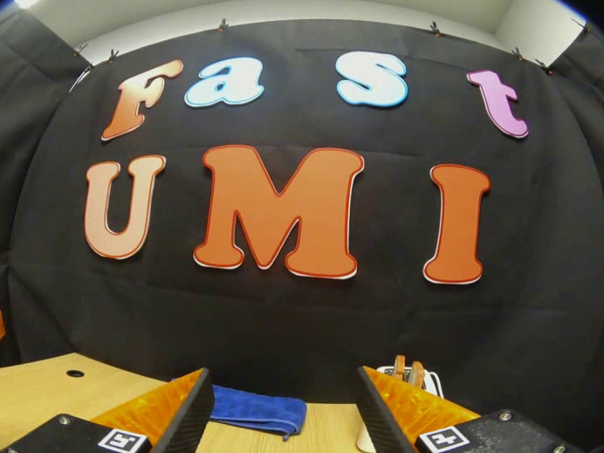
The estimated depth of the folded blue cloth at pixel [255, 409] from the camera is 0.446 m.
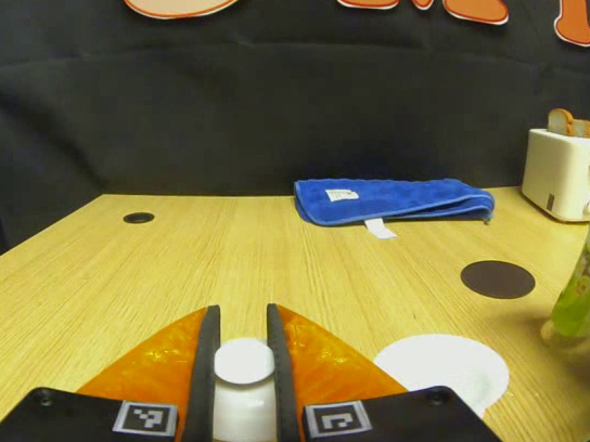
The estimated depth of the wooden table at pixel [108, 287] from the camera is 0.354 m.
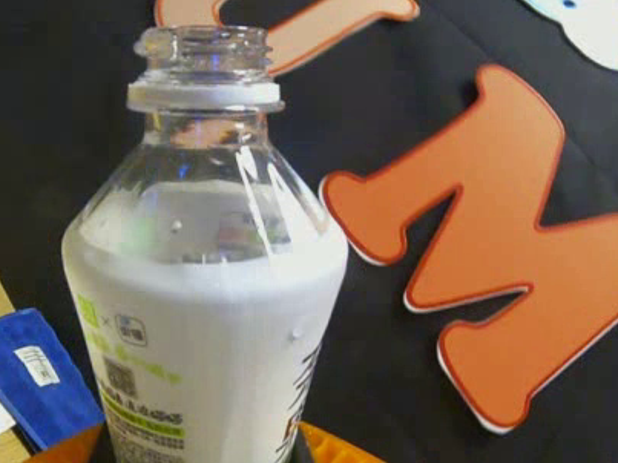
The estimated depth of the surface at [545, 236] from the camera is 0.458 m.
